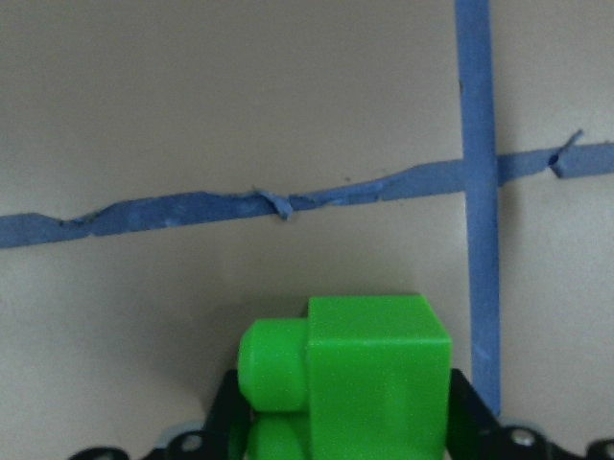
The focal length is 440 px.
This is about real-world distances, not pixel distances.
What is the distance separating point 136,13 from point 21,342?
0.113 m

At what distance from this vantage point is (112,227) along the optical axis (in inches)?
5.49

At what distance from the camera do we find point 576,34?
128mm

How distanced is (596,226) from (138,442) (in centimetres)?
17.3

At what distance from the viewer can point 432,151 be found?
0.444 feet

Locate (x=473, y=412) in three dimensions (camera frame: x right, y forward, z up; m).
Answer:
(0.044, 0.123, -0.051)

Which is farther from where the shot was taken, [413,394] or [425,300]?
[425,300]

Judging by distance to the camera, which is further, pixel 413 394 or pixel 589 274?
pixel 589 274

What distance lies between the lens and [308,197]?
0.453 feet

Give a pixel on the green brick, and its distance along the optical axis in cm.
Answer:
[373,375], 11.9 cm

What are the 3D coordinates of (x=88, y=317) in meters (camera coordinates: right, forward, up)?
(-0.074, 0.147, -0.030)

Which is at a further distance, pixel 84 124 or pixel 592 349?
pixel 592 349

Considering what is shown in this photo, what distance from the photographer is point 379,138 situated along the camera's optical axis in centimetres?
13.4

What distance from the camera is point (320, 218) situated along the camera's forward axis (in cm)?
14.0

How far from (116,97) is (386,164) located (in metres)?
0.083

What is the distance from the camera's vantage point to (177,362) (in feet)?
0.497

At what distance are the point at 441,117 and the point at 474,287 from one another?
56 mm

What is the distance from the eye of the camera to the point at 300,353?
5.00 inches
